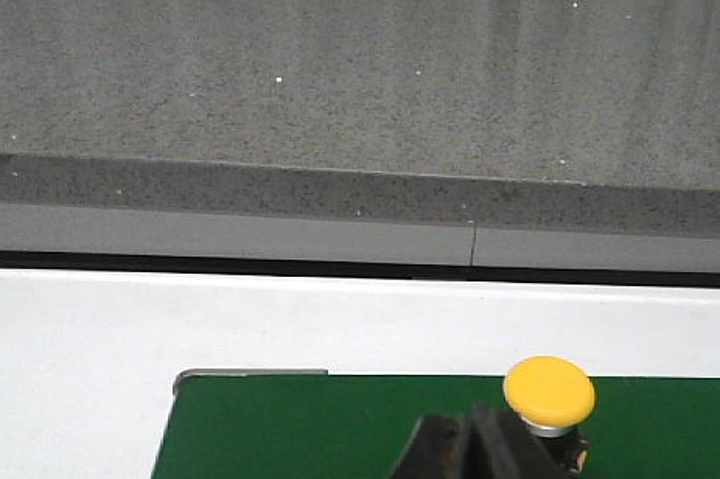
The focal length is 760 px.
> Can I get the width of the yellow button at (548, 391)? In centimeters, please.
Roughly 3.6 cm
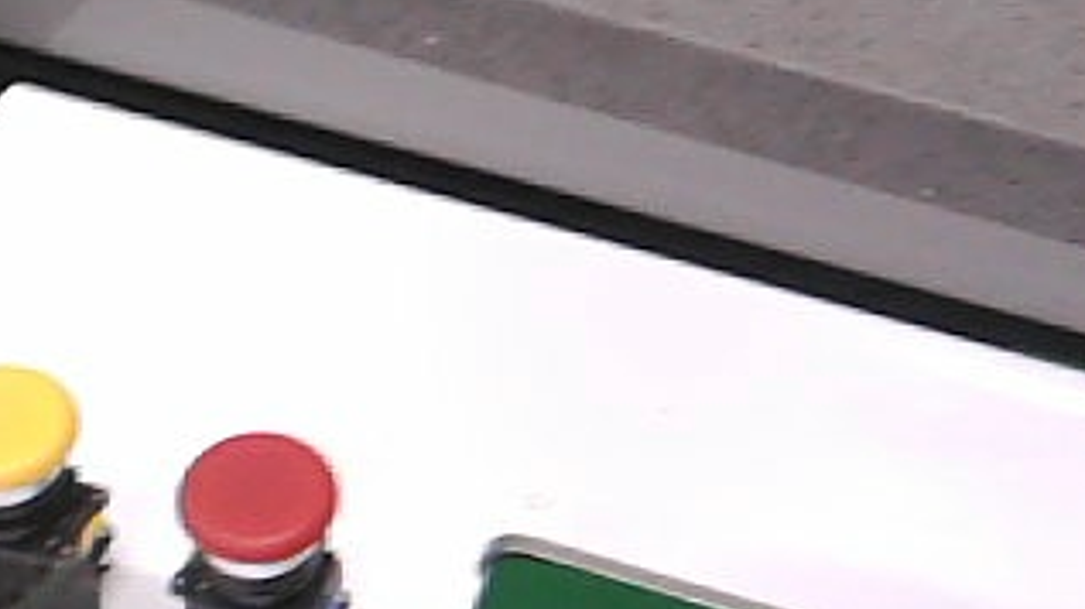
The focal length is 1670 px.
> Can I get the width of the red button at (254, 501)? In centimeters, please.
Roughly 3.7 cm
